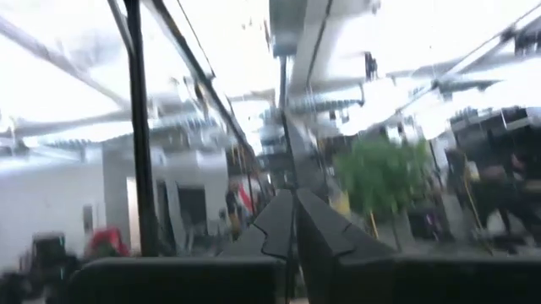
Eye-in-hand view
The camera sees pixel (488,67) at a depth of 370 centimeters.
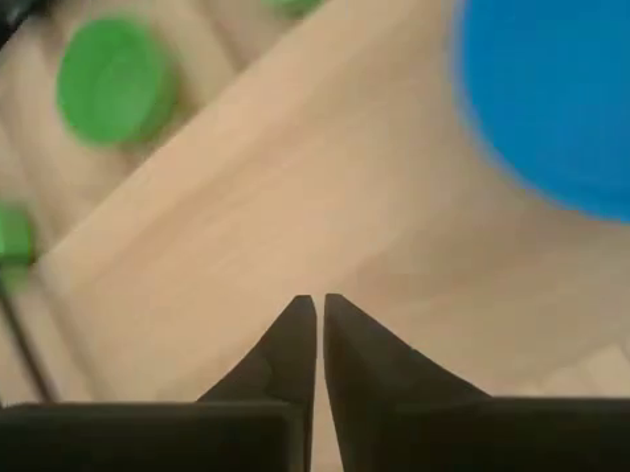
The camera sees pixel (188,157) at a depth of 24 centimeters.
